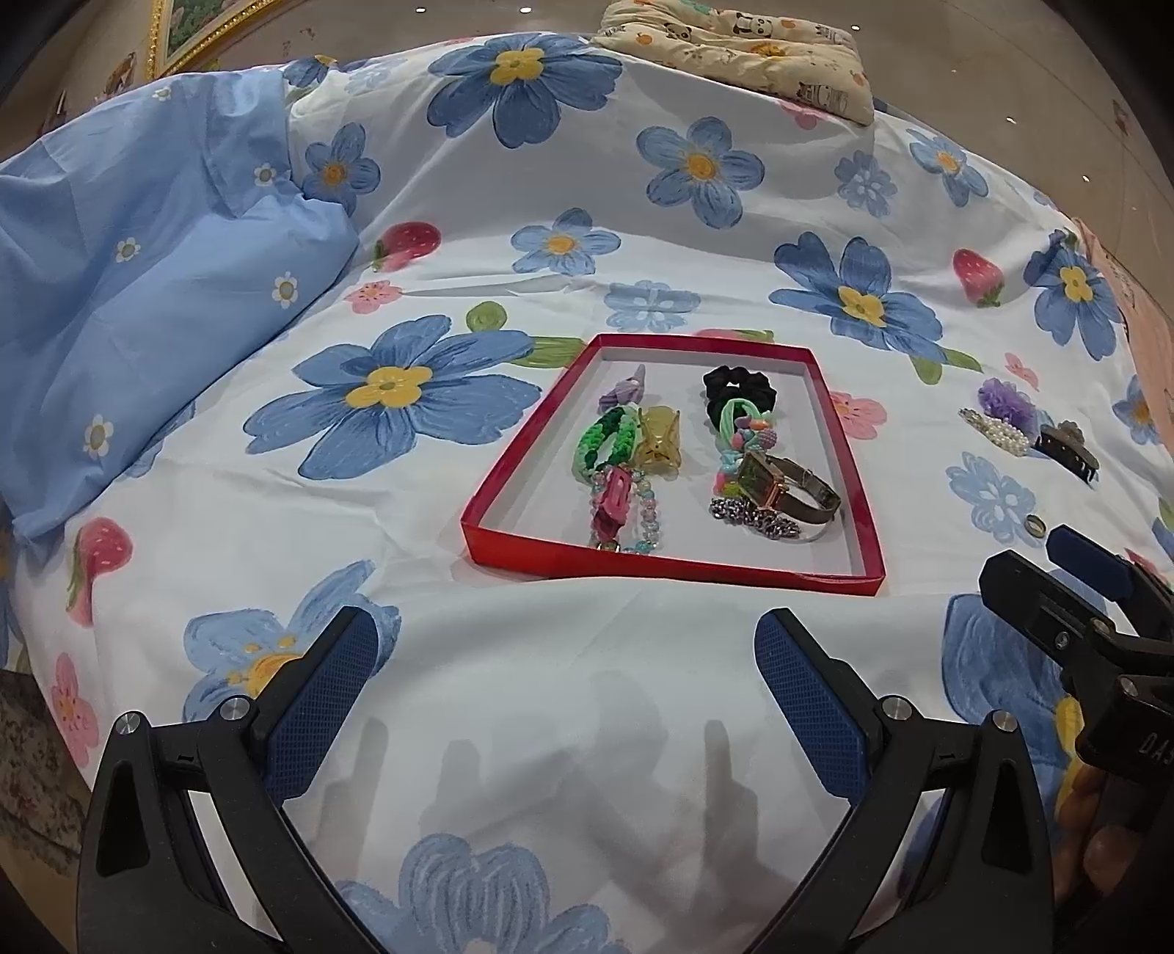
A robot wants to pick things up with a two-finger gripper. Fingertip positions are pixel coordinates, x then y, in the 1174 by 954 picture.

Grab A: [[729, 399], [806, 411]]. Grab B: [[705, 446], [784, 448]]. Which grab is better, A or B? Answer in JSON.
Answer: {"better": "B", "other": "off_balance"}

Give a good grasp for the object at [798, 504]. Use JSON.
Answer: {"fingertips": [[706, 434], [781, 435]]}

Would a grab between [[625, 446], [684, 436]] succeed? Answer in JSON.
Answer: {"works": true}

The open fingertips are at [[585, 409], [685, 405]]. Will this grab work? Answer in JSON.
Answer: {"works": false, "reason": "slips"}

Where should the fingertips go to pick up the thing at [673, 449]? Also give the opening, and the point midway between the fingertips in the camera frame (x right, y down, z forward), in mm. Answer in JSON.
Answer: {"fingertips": [[608, 441], [693, 436]], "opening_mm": 59, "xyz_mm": [57, -30, 299]}

